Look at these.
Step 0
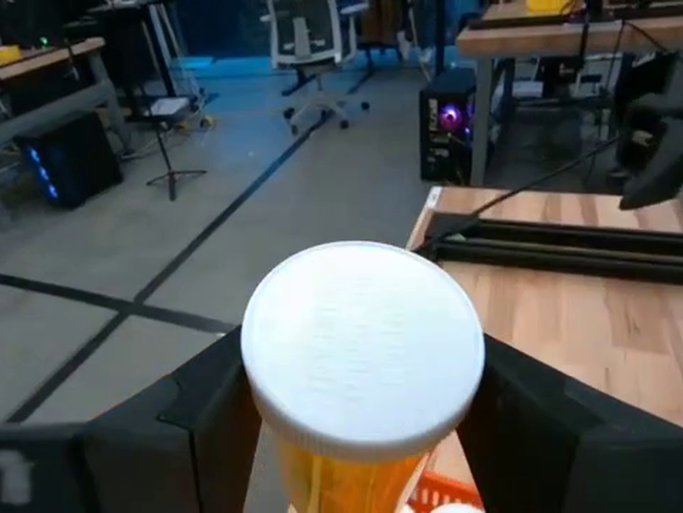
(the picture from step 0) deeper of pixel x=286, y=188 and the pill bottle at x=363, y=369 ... Pixel x=286, y=188
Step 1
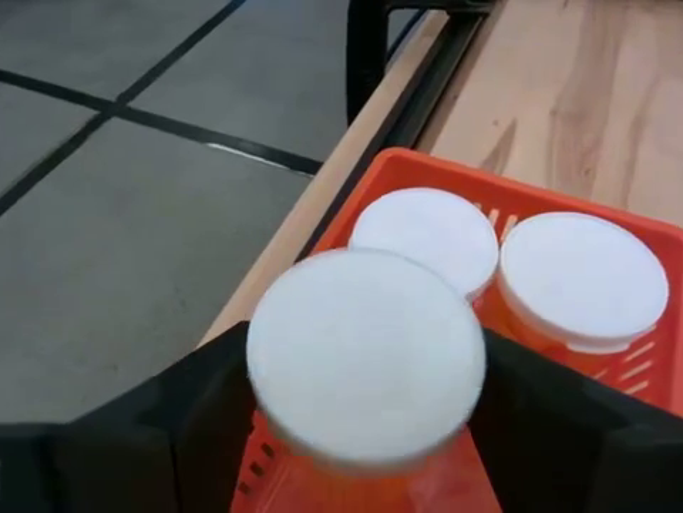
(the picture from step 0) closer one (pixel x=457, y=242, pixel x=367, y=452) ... Pixel x=367, y=452
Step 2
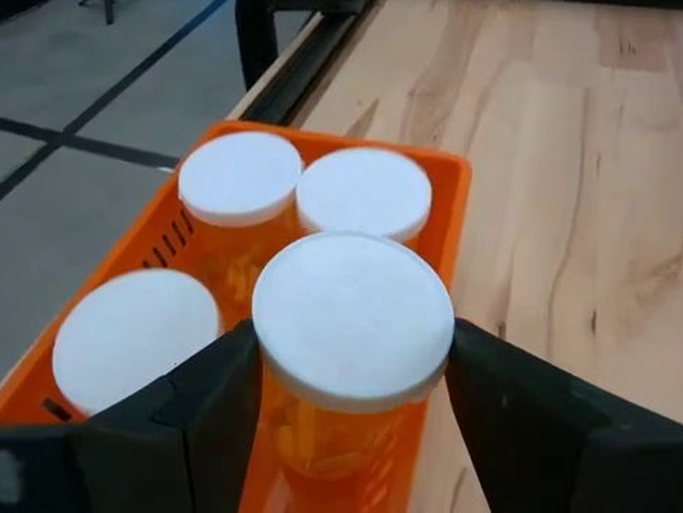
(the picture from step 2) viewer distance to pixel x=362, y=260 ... 0.1 meters
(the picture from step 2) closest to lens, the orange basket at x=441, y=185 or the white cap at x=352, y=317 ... The white cap
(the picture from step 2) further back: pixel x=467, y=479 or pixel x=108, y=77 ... Pixel x=108, y=77
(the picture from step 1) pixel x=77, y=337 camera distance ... 1.1 meters
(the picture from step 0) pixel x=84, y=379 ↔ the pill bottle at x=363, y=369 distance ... 1.8 meters
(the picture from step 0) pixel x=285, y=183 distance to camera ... 2.7 meters
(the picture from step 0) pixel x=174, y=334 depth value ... 1.7 meters
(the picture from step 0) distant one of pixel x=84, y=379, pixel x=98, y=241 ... Pixel x=98, y=241
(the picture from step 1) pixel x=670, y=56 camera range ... 0.3 meters
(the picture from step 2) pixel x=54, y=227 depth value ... 1.4 meters
